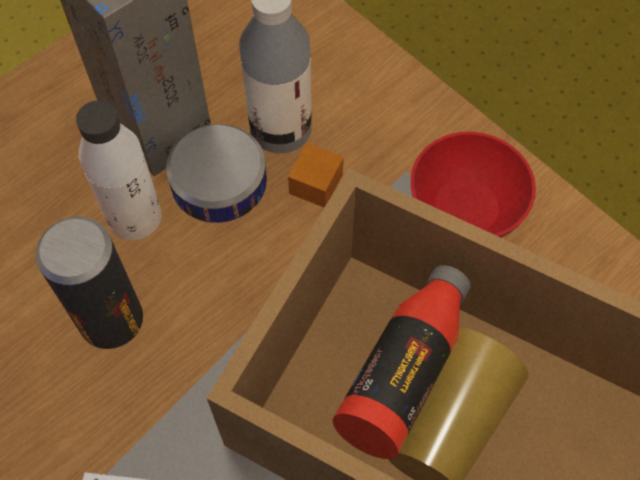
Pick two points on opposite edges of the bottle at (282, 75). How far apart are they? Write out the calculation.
True size ≈ 5.5 cm
Edge pixels: (243, 78), (310, 74)
Size in the image = √((310 − 243)² + (78 − 74)²) = 67 px
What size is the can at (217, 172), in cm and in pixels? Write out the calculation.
True size ≈ 8.2 cm
Edge pixels: (169, 181), (265, 165)
Size in the image = √((265 − 169)² + (181 − 165)²) = 97 px
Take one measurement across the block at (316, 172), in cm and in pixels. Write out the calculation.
True size ≈ 4.6 cm
Edge pixels: (305, 199), (325, 150)
Size in the image = √((325 − 305)² + (199 − 150)²) = 53 px
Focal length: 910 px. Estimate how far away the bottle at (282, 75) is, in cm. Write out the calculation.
Distance = focal length × true size / size in the image = 910 × 5.5 / 67 = 74.7 cm
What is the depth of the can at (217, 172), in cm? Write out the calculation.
Distance = focal length × true size / size in the image = 910 × 8.2 / 97 = 76.9 cm
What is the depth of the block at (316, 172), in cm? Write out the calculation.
Distance = focal length × true size / size in the image = 910 × 4.6 / 53 = 79.0 cm
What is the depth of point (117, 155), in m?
0.68
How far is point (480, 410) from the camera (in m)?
0.64
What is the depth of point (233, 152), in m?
0.79
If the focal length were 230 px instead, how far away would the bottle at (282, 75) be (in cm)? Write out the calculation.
Distance = focal length × true size / size in the image = 230 × 5.5 / 67 = 18.9 cm
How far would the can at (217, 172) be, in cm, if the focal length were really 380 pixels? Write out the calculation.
Distance = focal length × true size / size in the image = 380 × 8.2 / 97 = 32.1 cm
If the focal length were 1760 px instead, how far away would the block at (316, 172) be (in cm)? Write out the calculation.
Distance = focal length × true size / size in the image = 1760 × 4.6 / 53 = 152.8 cm
